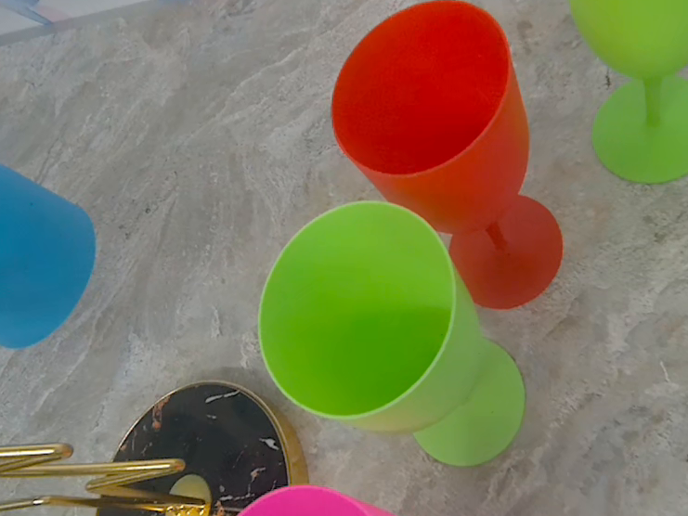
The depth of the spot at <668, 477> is 0.312 m.
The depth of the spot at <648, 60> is 0.290 m.
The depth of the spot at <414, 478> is 0.374 m.
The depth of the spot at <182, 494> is 0.418 m.
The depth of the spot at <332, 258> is 0.276 m.
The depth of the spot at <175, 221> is 0.551 m.
